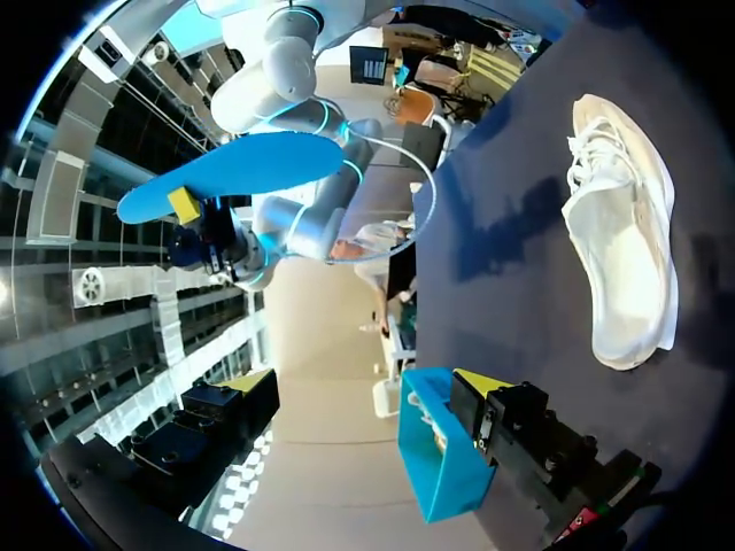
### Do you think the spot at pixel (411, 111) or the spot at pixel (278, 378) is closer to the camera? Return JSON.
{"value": "spot at pixel (411, 111)"}

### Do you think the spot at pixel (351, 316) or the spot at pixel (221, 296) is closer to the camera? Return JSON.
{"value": "spot at pixel (351, 316)"}

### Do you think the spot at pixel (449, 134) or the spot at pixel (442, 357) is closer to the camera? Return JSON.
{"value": "spot at pixel (442, 357)"}

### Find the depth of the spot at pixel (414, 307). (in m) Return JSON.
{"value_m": 1.91}

